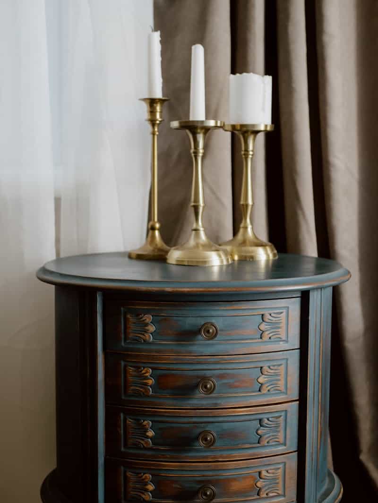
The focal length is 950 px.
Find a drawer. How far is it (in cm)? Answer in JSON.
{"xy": [201, 379], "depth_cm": 135.7}
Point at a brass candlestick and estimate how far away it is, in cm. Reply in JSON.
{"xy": [153, 234], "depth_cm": 161.5}
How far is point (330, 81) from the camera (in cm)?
171.1
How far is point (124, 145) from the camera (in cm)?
171.8
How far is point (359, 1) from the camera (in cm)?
176.4
